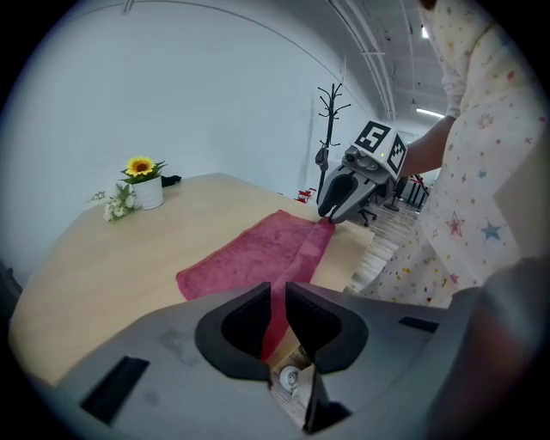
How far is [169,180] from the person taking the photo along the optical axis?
0.610 meters

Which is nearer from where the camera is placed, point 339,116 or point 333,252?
point 333,252

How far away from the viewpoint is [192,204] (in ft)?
1.256

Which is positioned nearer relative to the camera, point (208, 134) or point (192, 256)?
point (192, 256)

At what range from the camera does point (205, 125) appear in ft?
2.269

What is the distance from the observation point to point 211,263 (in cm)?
18.5

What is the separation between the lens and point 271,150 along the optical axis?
1.148 meters

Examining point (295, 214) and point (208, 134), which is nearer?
point (295, 214)

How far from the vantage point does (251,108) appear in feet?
2.729

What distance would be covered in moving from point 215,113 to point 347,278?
109.5cm

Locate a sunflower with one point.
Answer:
(139, 167)

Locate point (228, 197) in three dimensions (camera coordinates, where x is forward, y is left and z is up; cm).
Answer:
(44.2, 17.5, 8.0)

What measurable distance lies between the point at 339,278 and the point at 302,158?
156.0 cm

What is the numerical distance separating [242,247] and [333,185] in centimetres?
21.0

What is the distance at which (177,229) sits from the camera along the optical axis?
25.4cm

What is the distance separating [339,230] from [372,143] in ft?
0.618

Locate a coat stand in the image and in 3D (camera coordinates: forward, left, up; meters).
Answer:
(330, 128), at (1.226, -0.592, 1.025)

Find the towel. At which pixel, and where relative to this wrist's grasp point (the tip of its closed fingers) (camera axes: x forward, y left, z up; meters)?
[259, 248], offset (0.112, 0.040, 0.003)

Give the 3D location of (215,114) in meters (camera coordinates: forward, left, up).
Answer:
(0.694, 0.424, 0.716)

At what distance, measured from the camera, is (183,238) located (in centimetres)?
23.0
